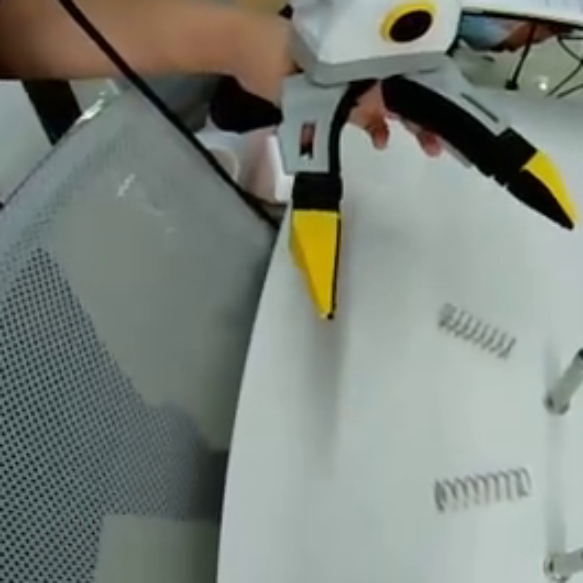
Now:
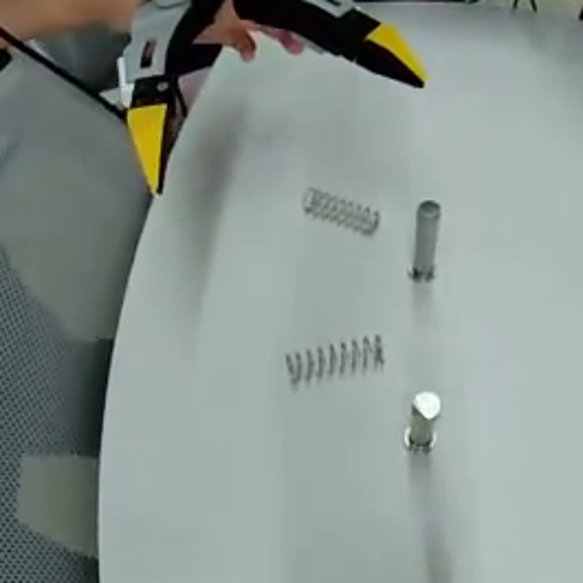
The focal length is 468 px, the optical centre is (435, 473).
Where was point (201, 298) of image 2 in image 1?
[337, 405]
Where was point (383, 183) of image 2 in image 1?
[519, 308]
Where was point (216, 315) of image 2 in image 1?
[355, 427]
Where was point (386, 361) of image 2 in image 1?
[529, 494]
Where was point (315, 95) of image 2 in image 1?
[433, 192]
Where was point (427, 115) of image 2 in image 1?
[545, 231]
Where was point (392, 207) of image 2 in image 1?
[528, 334]
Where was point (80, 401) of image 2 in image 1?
[192, 491]
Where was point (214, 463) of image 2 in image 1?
[358, 580]
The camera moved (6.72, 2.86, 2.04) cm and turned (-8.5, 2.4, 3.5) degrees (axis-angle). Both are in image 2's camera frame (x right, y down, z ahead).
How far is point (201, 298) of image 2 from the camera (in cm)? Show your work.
Same point in image 1: (337, 405)
Lens distortion: too large to triangulate
Depth by eye: about 24.2 cm
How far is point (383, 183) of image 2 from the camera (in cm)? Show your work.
Same point in image 1: (519, 308)
Lens distortion: too large to triangulate
Depth by eye: about 26.6 cm
